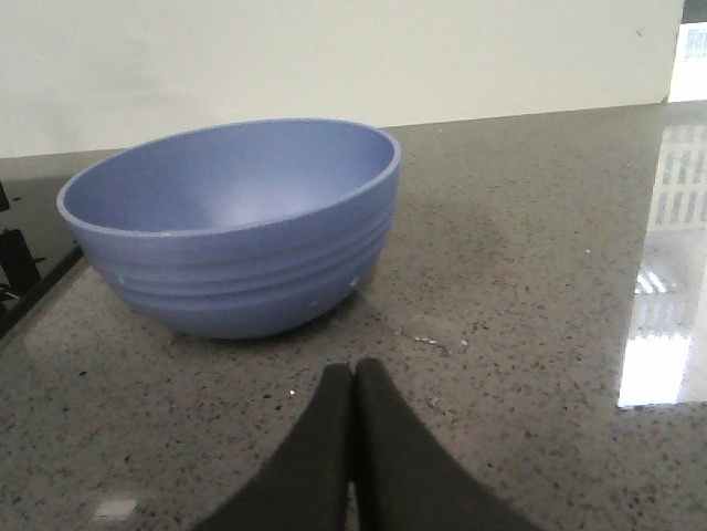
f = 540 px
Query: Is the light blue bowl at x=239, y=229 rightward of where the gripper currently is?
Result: no
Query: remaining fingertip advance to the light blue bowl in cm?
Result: 8.2
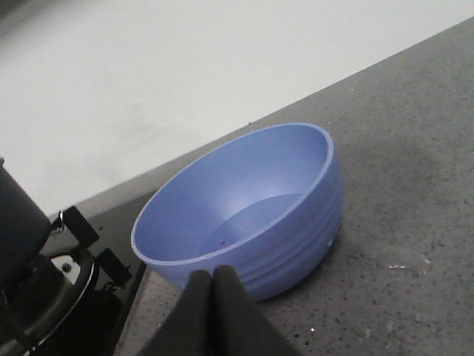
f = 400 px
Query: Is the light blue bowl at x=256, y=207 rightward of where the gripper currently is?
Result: yes
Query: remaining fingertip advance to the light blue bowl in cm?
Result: 21.1
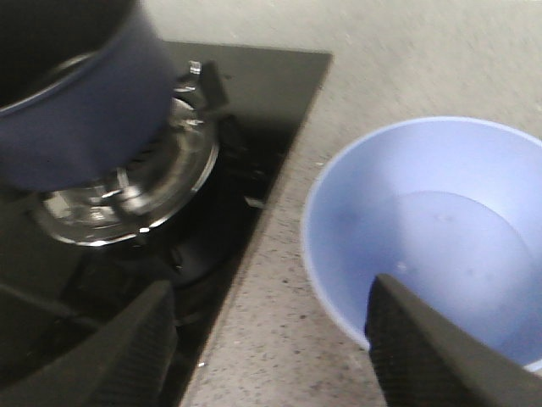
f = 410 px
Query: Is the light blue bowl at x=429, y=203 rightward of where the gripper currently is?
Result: yes
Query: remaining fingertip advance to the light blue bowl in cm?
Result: 16.6
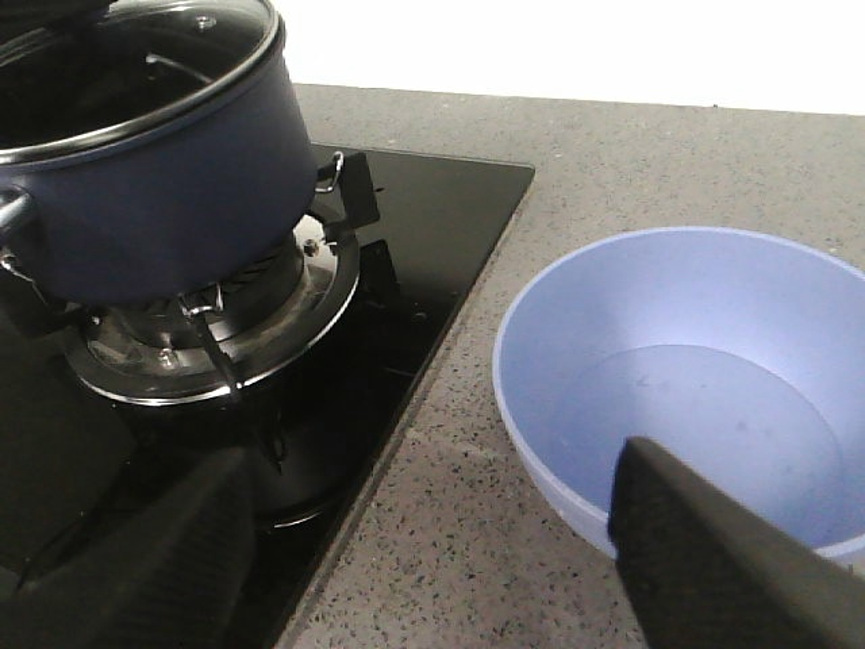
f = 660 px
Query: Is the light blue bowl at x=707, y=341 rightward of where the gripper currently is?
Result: yes
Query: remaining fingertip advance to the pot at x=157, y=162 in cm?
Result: 17.0
